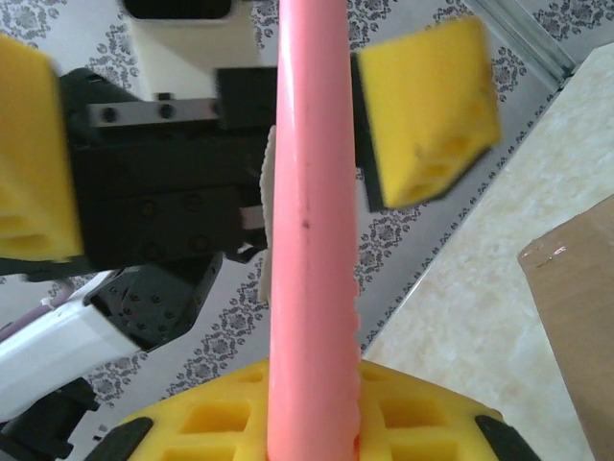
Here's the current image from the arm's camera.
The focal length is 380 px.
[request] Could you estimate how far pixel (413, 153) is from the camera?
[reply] 113mm
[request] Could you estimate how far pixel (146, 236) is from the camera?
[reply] 132mm
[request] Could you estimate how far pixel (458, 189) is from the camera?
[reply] 719mm
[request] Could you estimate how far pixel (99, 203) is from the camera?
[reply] 127mm
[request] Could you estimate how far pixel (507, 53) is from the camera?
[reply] 679mm
